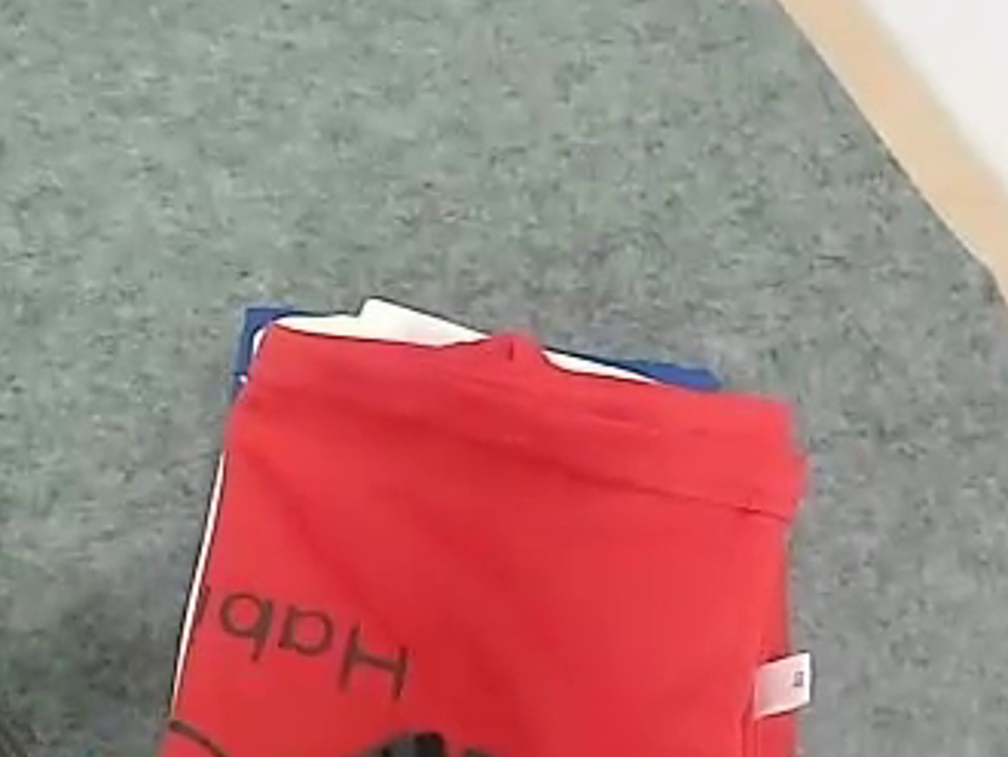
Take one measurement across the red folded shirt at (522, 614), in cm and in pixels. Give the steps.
Physical size: about 15.1 cm
Edges: (192, 587), (785, 636)
Size in pixels = sqrt((785 - 192)^2 + (636 - 587)^2) = 595 px
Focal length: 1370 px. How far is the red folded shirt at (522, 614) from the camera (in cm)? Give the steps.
Distance = focal length * physical size / size in pixels = 1370 * 15.1 / 595 = 34.8 cm
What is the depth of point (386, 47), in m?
0.487
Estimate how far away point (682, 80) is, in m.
0.520
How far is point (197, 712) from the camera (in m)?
0.326
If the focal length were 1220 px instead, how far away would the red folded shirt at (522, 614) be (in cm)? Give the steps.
Distance = focal length * physical size / size in pixels = 1220 * 15.1 / 595 = 31.0 cm
